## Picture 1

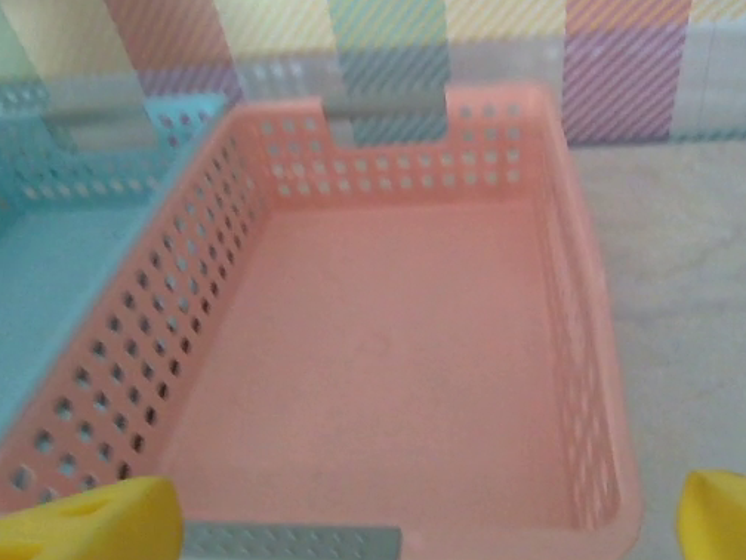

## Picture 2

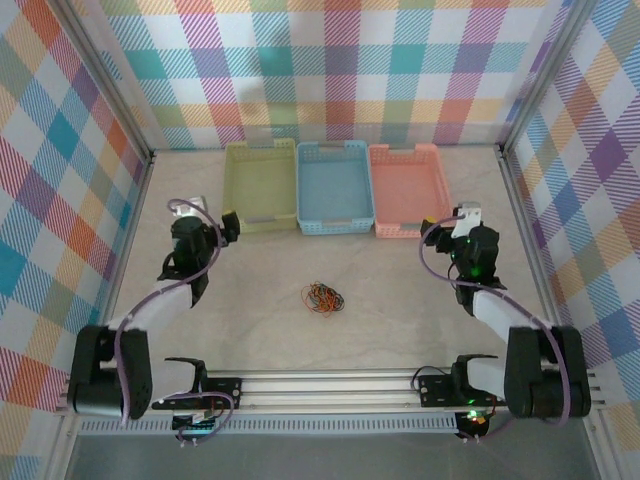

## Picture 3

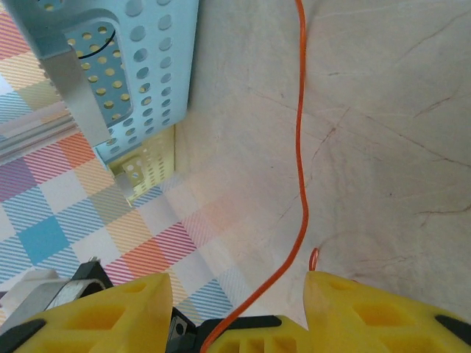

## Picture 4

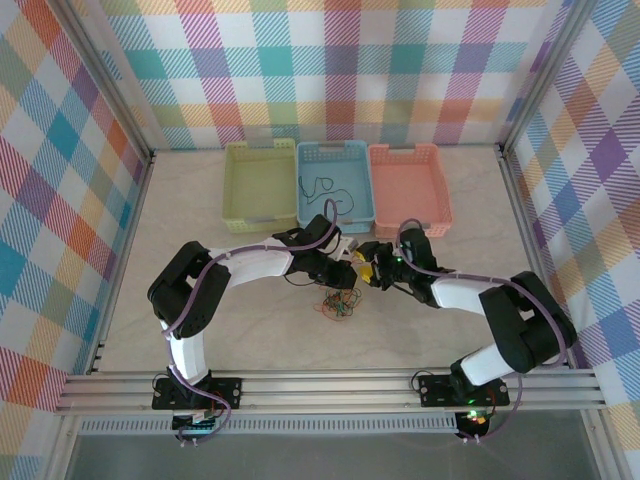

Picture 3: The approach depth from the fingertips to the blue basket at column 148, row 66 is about 10.6 cm.
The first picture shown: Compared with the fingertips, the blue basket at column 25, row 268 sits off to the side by 28.2 cm left.
